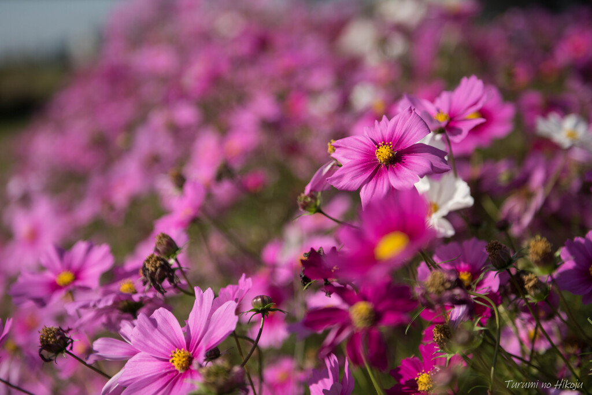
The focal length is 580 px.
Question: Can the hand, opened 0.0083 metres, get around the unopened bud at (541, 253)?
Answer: no

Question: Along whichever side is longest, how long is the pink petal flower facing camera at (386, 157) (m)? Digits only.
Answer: 0.074

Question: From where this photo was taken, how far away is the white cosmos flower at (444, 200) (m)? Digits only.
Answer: 0.426

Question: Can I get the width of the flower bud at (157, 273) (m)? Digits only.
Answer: 0.022

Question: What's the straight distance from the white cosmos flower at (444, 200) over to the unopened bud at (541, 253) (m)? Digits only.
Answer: 0.100

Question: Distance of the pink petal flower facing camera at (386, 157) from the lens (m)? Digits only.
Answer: 0.364

